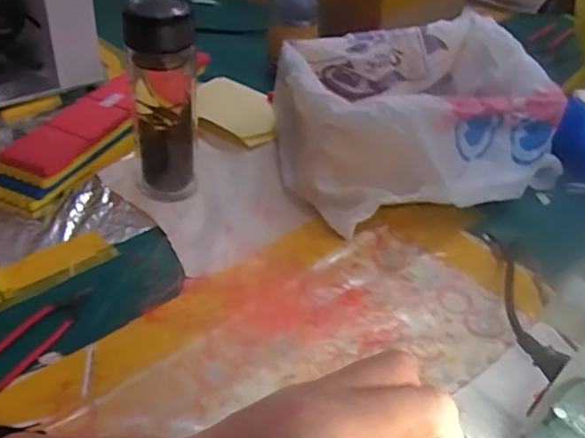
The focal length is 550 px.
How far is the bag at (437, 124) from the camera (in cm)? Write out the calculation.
Edge pixels: (276, 148), (564, 97)
Physical span ≈ 32.8 cm
Span in pixels = √((564 - 276)² + (148 - 97)²) = 292 px
Distance from the camera = focal length · physical span / span in pixels = 550 · 32.8 / 292 = 61.8 cm
